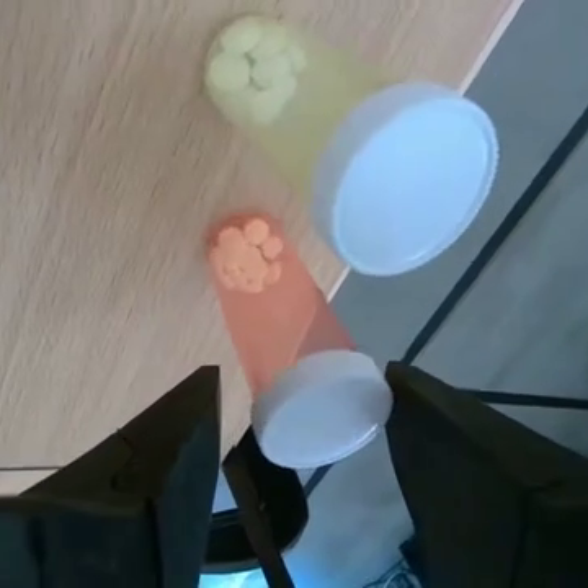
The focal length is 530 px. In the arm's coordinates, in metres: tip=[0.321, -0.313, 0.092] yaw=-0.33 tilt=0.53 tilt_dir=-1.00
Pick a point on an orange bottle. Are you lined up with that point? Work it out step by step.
Orange bottle: at (288, 353)
Going straight down, the gripper lands at: (302, 386)
Gap right in the image ≈ -0.003 m
Gap up in the image ≈ 0.008 m
Image right, in the arm's axes = (cos(yaw), sin(yaw)) = (cos(-0.33), sin(-0.33)) = (0.946, -0.324)
Image up, in the arm's axes = (-sin(yaw), cos(yaw)) = (0.324, 0.946)
Move = gap right * image right + gap up * image up = -0.003 * (0.946, -0.324) + 0.008 * (0.324, 0.946) = (0.000, 0.009) m
New position = tip + move = (0.321, -0.313) + (0.000, 0.009) = (0.321, -0.304) m
Length of the move = sqrt(0.000^2 + 0.009^2) = 0.009 m
Lined up (within 0.02 m)? 0.009 < 0.02, so yes
